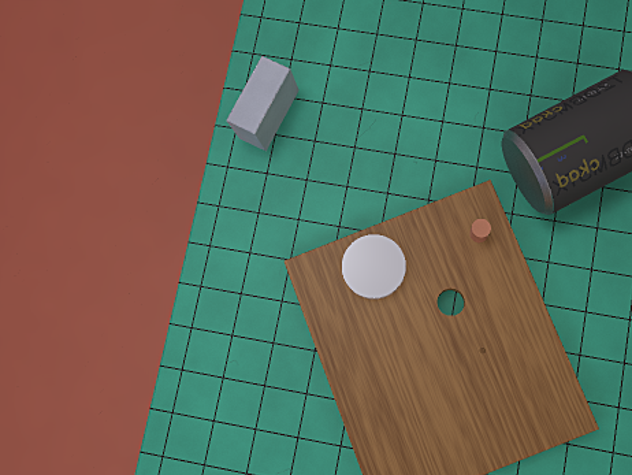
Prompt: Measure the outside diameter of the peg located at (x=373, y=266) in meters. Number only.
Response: 0.051

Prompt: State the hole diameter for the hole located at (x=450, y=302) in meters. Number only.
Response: 0.022

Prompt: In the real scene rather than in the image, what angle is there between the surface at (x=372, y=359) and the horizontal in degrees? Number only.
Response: 0

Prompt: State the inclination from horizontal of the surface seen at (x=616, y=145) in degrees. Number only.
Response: 31

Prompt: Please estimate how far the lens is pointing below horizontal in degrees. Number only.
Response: 77

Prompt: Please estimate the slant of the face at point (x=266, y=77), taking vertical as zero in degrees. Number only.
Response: 90

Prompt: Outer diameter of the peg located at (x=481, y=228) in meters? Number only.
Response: 0.015

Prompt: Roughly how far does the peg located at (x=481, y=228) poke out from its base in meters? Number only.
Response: 0.023

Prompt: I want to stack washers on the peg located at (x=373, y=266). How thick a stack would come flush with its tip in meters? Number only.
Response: 0.008

